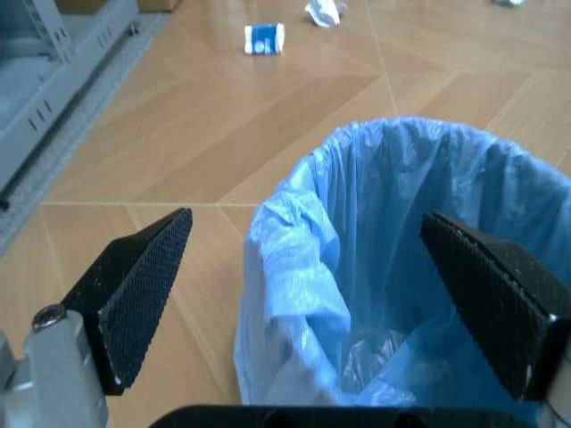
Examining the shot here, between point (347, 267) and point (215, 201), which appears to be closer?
point (347, 267)

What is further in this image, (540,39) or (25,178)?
(540,39)

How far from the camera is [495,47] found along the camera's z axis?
2.695ft

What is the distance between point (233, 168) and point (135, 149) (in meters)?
0.253

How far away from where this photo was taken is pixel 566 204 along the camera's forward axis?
20.7cm

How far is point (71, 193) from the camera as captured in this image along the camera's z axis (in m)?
0.603

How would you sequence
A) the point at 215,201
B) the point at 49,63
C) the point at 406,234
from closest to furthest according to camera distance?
the point at 406,234, the point at 215,201, the point at 49,63

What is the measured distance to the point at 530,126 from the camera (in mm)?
623

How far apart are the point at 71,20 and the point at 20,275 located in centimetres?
100.2

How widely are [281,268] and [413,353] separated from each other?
27.3 cm

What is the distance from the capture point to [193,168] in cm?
61.7

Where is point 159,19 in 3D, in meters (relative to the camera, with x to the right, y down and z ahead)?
(-0.484, -0.574, 1.112)

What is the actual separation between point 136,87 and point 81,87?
146mm

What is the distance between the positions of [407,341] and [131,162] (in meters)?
0.612

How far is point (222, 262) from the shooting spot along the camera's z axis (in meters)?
0.483

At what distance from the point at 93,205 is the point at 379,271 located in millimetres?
560

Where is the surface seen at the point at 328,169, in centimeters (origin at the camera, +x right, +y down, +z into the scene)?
(3.9, -2.9, 24.8)

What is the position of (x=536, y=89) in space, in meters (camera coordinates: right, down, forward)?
(0.619, -0.230, 0.696)

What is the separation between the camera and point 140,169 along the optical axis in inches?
24.81

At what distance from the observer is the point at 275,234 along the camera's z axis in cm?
18.8

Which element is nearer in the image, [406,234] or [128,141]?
[406,234]

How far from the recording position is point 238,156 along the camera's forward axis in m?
0.629

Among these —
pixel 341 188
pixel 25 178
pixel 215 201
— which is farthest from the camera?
pixel 25 178
